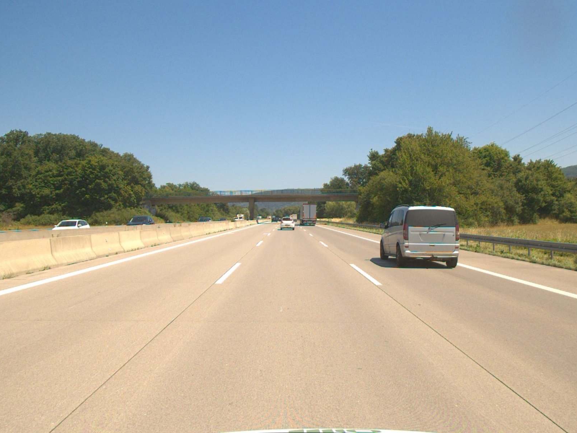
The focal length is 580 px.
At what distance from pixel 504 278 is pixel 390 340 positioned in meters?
8.94

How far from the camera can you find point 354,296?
446 inches

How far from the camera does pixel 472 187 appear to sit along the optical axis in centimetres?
7674

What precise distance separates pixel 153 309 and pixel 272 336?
2973 millimetres

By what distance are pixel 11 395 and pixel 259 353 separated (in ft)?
8.34

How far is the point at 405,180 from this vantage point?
75.0 metres

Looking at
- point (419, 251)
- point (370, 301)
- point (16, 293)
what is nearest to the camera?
point (370, 301)

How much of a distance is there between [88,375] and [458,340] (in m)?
4.40

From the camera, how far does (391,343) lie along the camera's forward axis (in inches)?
279

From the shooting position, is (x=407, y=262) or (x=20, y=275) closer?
(x=20, y=275)

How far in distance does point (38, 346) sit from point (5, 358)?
2.05ft

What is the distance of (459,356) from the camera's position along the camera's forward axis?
252 inches

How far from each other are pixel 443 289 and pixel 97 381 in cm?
867

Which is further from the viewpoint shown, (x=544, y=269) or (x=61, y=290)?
(x=544, y=269)

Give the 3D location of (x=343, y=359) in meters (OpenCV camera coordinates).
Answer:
(0.60, 1.48, 6.28)

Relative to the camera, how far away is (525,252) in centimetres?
2548

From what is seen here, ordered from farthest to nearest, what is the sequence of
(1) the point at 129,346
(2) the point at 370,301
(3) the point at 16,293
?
(3) the point at 16,293 → (2) the point at 370,301 → (1) the point at 129,346

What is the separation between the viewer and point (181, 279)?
14.2m

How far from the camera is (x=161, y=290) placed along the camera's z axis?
12.1m

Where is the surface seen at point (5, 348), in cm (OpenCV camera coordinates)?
(-321, 143, 670)

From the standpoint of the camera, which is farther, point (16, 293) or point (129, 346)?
point (16, 293)

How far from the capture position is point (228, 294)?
1139 cm

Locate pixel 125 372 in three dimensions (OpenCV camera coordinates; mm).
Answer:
(-1598, 1463, 5772)
